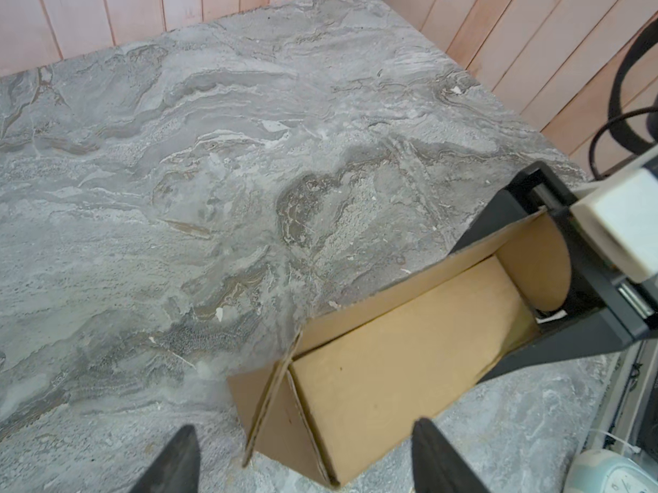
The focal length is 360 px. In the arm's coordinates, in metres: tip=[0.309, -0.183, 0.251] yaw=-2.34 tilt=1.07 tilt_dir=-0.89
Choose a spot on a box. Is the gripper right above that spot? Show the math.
Box: at (378, 365)
Going straight down, the gripper lands at: (244, 471)
Offset right in the image ≈ 0.042 m
Offset up in the image ≈ 0.031 m
Image right, in the arm's axes = (cos(yaw), sin(yaw)) = (cos(-2.34), sin(-2.34)) = (-0.696, -0.718)
Image up, in the arm's axes = (-sin(yaw), cos(yaw)) = (0.718, -0.696)
Move = offset right · image right + offset up · image up = 0.042 · (-0.696, -0.718) + 0.031 · (0.718, -0.696) = (-0.007, -0.052) m
Target = tip + move = (0.309, -0.183) + (-0.007, -0.052) = (0.302, -0.235) m
Distance to move = √((-0.007)² + (-0.052)²) = 0.052 m
Lined up (within 0.02 m)? 0.052 ≥ 0.02, so no
